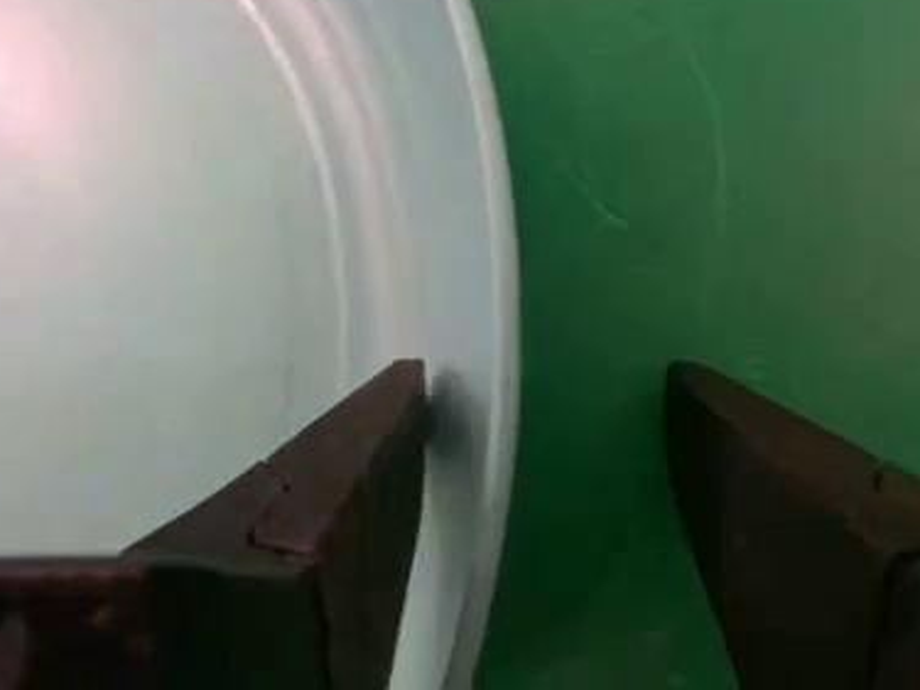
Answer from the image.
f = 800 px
How much should the hand move up or down, in its own frame, to line up with the plate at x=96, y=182 (millimetres)? No need to be exact. You need 20 millimeters up.
Which way is the plate from the gripper, left or right? left
How much farther forward along the approach axis is the plate than the fingertips (millimetres)? No need to be exact. Still 36 millimeters.
